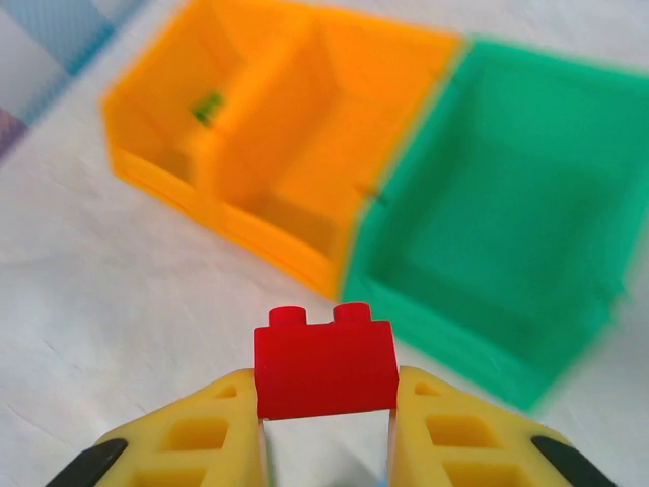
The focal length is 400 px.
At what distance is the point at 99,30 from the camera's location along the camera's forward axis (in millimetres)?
528

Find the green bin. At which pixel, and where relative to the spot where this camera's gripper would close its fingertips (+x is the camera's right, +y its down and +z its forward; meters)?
(507, 233), offset (0.125, -0.043, 0.174)

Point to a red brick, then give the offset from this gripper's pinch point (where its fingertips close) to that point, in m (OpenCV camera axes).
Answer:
(325,364), offset (0.000, -0.009, -0.006)

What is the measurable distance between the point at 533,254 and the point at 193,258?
254 millimetres

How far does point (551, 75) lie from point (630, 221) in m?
0.097

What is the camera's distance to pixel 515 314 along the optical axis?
24.6 centimetres

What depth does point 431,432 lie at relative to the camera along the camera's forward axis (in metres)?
0.070

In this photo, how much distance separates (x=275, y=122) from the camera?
11.74 inches

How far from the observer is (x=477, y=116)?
0.903 ft

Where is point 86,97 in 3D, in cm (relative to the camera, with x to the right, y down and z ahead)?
(-26.8, -16.9, 45.3)

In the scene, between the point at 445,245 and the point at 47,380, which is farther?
the point at 47,380

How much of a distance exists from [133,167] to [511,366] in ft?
1.014

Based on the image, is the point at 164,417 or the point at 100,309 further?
the point at 100,309

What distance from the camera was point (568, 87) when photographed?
224 mm

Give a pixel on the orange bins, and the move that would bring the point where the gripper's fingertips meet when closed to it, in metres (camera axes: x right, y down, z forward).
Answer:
(274, 233), offset (-0.031, -0.042, 0.169)

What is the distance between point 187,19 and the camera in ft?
1.099

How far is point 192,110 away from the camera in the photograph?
376 millimetres

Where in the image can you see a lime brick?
(209, 105)

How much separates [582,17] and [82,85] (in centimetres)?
51.4

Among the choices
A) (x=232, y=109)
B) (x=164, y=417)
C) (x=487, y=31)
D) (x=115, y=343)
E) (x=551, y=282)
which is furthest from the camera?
(x=487, y=31)

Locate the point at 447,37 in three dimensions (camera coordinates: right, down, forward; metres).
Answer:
(0.080, -0.130, 0.248)
